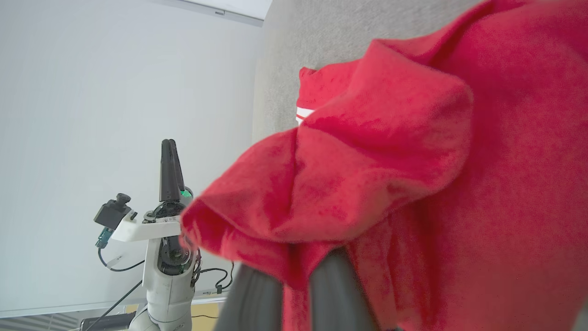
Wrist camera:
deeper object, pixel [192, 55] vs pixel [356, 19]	pixel [192, 55]
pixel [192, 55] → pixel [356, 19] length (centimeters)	68
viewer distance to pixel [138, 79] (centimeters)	68
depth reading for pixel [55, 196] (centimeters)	62
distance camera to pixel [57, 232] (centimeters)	63
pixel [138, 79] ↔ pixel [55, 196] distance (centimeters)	42
